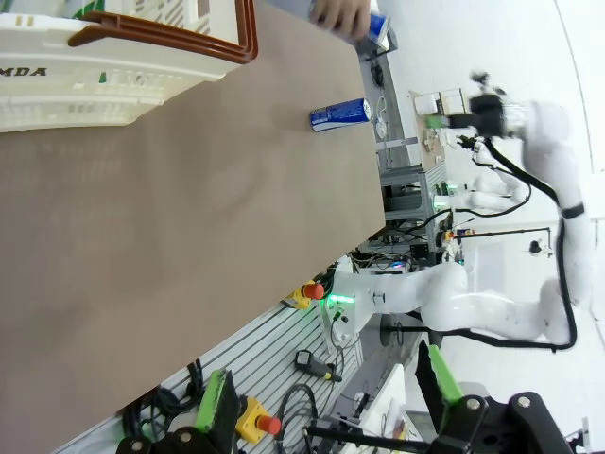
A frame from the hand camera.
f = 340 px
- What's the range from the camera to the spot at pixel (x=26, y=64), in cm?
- 15.1 cm
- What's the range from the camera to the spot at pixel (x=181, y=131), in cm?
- 48.4 cm
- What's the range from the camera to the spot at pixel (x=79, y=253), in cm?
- 33.7 cm
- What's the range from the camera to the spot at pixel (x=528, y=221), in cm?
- 311.7 cm
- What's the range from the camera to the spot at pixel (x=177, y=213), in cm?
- 47.7 cm
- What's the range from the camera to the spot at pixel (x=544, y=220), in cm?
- 303.2 cm
